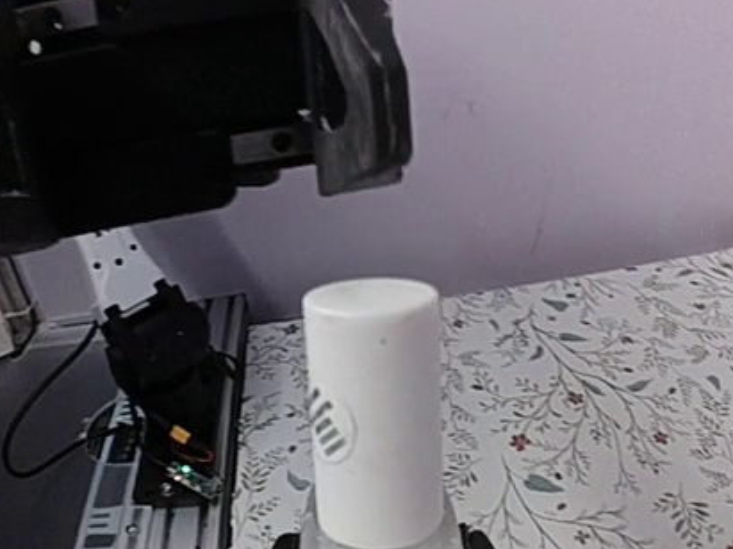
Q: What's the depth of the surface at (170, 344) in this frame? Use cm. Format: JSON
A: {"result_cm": 47.3}
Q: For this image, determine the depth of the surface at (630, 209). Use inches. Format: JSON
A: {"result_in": 28.9}
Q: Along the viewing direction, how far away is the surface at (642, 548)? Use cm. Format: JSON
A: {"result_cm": 39.0}
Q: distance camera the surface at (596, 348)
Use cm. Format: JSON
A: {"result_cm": 58.6}
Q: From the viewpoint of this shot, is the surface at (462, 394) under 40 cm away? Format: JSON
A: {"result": false}
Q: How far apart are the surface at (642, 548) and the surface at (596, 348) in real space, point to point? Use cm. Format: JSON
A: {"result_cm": 23.7}
